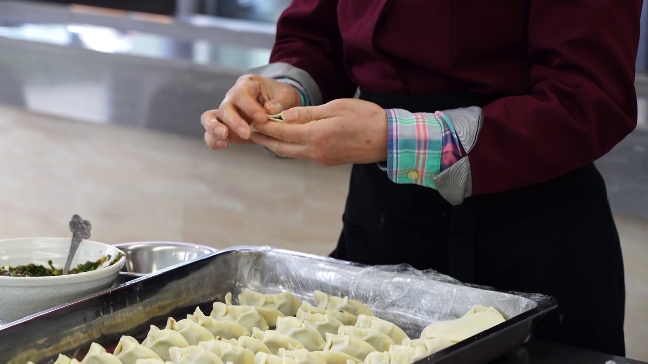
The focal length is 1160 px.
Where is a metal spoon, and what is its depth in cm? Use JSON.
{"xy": [76, 238], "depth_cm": 173.9}
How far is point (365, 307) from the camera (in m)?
1.699
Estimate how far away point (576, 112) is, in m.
1.577
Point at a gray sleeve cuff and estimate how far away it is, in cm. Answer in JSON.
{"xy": [460, 170], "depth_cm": 160.4}
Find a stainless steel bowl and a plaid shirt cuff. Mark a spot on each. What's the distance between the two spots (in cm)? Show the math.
Stainless steel bowl: at (159, 256), depth ≈ 190.5 cm
Plaid shirt cuff: at (420, 146), depth ≈ 161.1 cm
Gap across the image ≈ 43.8 cm
Depth gap = 190.5 - 161.1 = 29.4 cm
Straight-line distance = √(gap across the image² + depth gap²) = √(43.8² + 29.4²) = 52.8 cm
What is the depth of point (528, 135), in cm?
158.0
